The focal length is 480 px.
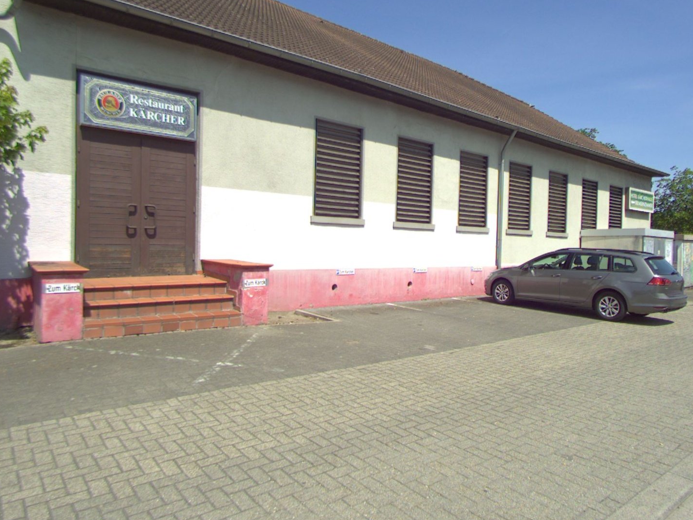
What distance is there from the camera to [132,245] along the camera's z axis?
819 cm

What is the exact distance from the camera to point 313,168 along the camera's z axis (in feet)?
33.7

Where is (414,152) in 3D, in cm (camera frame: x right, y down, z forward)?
(174, -267, 1225)

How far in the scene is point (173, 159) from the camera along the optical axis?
853 cm

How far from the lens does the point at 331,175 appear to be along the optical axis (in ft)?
34.8

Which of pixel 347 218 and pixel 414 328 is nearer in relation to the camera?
pixel 414 328

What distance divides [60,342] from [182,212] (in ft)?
10.6

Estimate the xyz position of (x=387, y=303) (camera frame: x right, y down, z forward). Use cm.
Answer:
(97, 97, 1110)

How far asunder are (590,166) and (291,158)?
43.3 feet

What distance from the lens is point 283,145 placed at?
9.80 meters

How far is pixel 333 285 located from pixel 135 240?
4.18 m

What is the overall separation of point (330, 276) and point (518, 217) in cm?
773

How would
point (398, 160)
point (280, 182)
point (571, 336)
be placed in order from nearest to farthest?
point (571, 336) < point (280, 182) < point (398, 160)

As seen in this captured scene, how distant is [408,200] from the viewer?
39.8 ft

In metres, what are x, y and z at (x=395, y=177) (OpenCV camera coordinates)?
(1.21, -1.93, 11.69)

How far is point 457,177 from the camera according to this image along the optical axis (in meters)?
13.1

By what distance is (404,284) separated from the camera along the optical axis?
12.0 metres

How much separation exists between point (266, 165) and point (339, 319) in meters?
3.32

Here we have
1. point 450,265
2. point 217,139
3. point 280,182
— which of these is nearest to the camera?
point 217,139

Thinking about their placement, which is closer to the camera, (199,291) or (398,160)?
(199,291)

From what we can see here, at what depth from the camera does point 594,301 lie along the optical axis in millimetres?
10252

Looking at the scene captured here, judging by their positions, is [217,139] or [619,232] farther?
[619,232]

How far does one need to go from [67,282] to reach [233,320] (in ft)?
7.60
